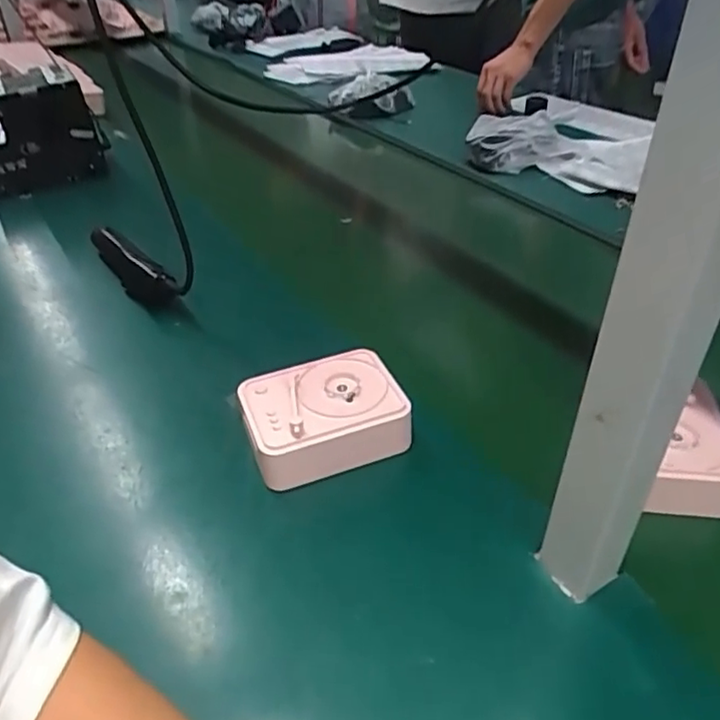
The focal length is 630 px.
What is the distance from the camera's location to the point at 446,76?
1.436m

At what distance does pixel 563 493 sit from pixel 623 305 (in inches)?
5.47

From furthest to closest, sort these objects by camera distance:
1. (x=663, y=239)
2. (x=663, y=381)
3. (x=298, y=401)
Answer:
(x=298, y=401) → (x=663, y=381) → (x=663, y=239)

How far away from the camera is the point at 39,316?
106.0 centimetres

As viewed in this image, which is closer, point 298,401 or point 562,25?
point 298,401

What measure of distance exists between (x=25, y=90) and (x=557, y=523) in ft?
2.913

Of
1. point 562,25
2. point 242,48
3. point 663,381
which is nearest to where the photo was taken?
point 663,381

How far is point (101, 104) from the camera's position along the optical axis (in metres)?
1.134

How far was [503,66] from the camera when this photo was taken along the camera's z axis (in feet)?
3.948

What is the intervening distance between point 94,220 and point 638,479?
2.744 ft

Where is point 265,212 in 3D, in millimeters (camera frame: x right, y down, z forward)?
(-173, -269, 1151)

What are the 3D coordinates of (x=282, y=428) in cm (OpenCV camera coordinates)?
(-5.9, 5.2, 48.0)

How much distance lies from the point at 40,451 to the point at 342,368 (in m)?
0.982

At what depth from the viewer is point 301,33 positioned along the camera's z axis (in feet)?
5.746

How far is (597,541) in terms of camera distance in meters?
0.391

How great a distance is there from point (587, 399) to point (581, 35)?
1.142 m

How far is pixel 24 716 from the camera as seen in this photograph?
296 millimetres

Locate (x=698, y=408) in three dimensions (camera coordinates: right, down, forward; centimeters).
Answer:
(26.9, 3.9, 50.2)

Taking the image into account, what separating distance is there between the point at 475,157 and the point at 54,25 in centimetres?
139.2

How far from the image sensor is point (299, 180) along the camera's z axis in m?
1.008

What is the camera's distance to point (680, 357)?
0.307 meters

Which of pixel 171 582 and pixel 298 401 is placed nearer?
pixel 298 401

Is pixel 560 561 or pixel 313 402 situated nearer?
pixel 560 561
